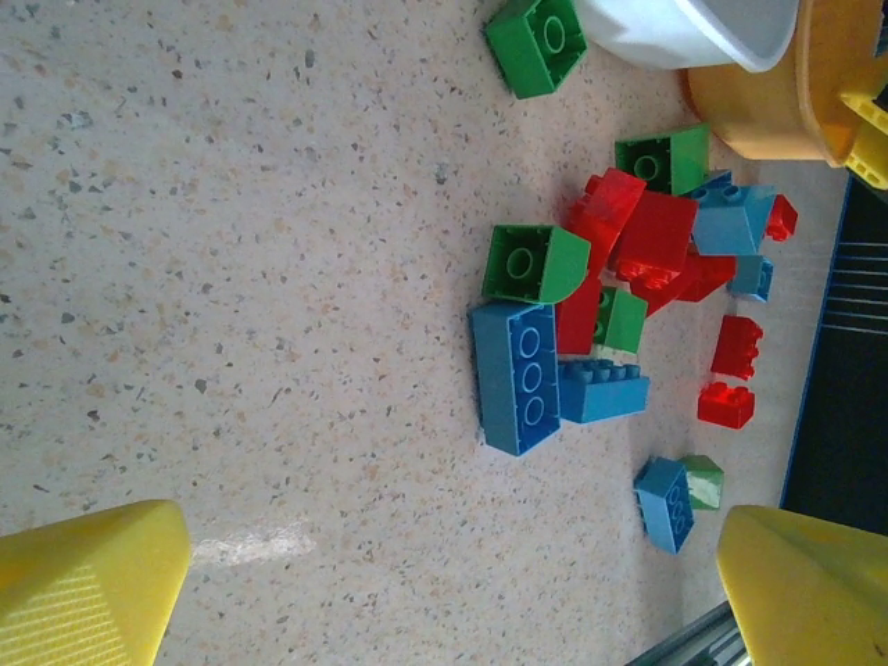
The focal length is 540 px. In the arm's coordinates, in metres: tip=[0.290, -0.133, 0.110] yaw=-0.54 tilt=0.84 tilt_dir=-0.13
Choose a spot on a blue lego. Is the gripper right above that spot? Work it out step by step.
Blue lego: pixel (516, 353)
Going straight down, the gripper lands at: (219, 405)
Error right in the image ≈ 0.115 m
Error up in the image ≈ 0.003 m
Image right, in the arm's axes = (cos(yaw), sin(yaw)) = (cos(-0.54), sin(-0.54)) = (0.858, -0.514)
Image up, in the arm's axes = (-sin(yaw), cos(yaw)) = (0.514, 0.858)
Move = error right × image right + error up × image up = 0.115 × (0.858, -0.514) + 0.003 × (0.514, 0.858) = (0.100, -0.057) m
Goal = tip + move = (0.290, -0.133) + (0.100, -0.057) = (0.390, -0.190) m
Length of the move = √(0.100² + (-0.057)²) = 0.115 m
Lined up (within 0.02 m)? 0.115 ≥ 0.02, so no
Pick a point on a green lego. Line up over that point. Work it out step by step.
Green lego: pixel (534, 35)
Going straight down, the gripper lands at: (219, 405)
Error right in the image ≈ 0.122 m
Error up in the image ≈ 0.127 m
Image right, in the arm's axes = (cos(yaw), sin(yaw)) = (cos(-0.54), sin(-0.54)) = (0.858, -0.514)
Image up, in the arm's axes = (-sin(yaw), cos(yaw)) = (0.514, 0.858)
Move = error right × image right + error up × image up = 0.122 × (0.858, -0.514) + 0.127 × (0.514, 0.858) = (0.170, 0.046) m
Goal = tip + move = (0.290, -0.133) + (0.170, 0.046) = (0.460, -0.087) m
Length of the move = √(0.170² + 0.046²) = 0.176 m
Lined up before the move (within 0.02 m)? 0.176 ≥ 0.02, so no
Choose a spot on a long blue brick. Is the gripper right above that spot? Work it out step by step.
Long blue brick: pixel (661, 484)
Going straight down, the gripper lands at: (219, 405)
Error right in the image ≈ 0.275 m
Error up in the image ≈ -0.113 m
Image right, in the arm's axes = (cos(yaw), sin(yaw)) = (cos(-0.54), sin(-0.54)) = (0.858, -0.514)
Image up, in the arm's axes = (-sin(yaw), cos(yaw)) = (0.514, 0.858)
Move = error right × image right + error up × image up = 0.275 × (0.858, -0.514) + (-0.113) × (0.514, 0.858) = (0.178, -0.238) m
Goal = tip + move = (0.290, -0.133) + (0.178, -0.238) = (0.468, -0.371) m
Length of the move = √(0.178² + (-0.238)²) = 0.297 m
Lined up (within 0.02 m)? 0.297 ≥ 0.02, so no
